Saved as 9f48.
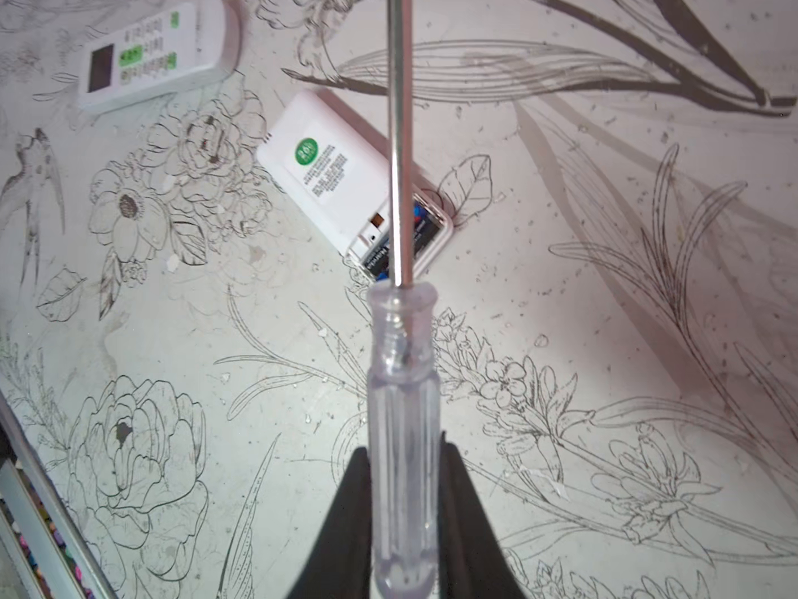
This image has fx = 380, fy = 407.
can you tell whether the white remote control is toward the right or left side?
left

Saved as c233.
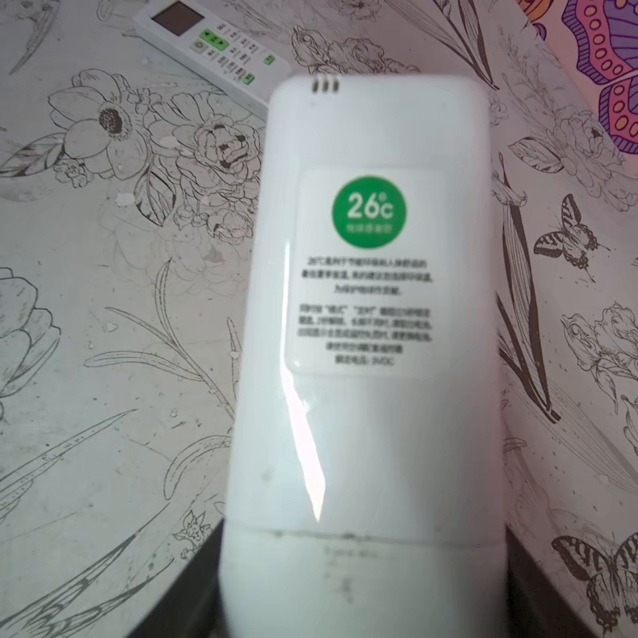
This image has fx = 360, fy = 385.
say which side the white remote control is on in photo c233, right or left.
left

